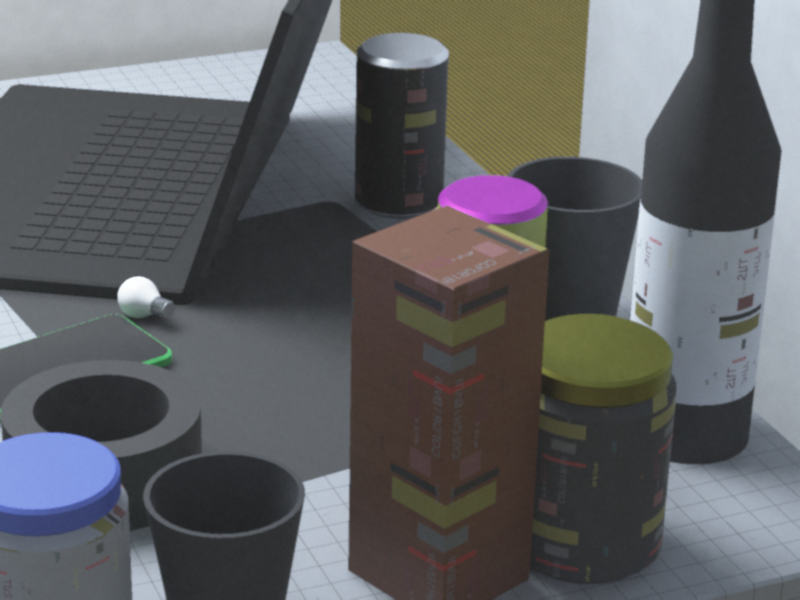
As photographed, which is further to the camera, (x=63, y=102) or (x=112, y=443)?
(x=63, y=102)

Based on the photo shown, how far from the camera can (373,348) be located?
1.031 m

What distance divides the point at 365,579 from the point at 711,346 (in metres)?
0.244

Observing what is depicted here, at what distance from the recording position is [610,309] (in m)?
1.332

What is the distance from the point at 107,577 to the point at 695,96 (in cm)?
41.2

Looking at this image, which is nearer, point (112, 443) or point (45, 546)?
point (45, 546)

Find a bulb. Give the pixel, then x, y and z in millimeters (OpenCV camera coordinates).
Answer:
(143, 299), at (-166, 0, 1344)

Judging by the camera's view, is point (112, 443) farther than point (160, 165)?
No

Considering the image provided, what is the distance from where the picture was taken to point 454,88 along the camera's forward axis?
4.199 metres

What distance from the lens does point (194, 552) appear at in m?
1.000

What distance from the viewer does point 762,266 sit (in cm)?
117.1

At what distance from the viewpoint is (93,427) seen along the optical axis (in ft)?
3.961

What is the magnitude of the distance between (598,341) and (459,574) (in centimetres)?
14.2

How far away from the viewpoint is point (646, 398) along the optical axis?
105.5 cm

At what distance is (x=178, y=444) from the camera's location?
1134mm

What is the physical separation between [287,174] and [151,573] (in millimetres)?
537

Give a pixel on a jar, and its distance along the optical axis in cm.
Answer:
(602, 448), 105.5 cm

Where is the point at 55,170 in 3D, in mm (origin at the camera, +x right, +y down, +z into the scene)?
(-257, -97, 1544)

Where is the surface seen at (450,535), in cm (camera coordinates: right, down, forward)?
(2.5, 11.8, 103.8)
